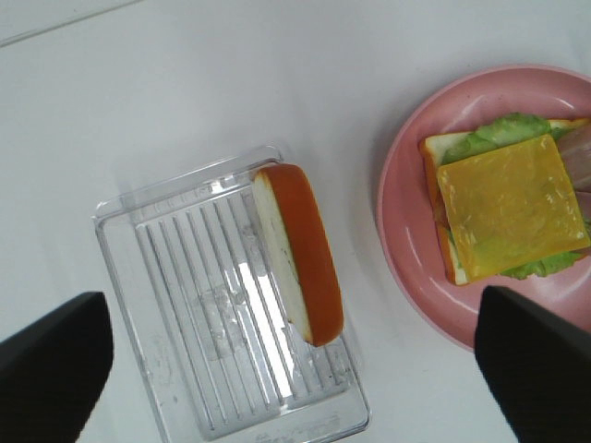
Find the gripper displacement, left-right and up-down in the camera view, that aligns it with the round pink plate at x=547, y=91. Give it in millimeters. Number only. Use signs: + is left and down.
-189, -28
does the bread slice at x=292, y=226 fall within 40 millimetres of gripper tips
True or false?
False
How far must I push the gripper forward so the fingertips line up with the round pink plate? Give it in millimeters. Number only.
239
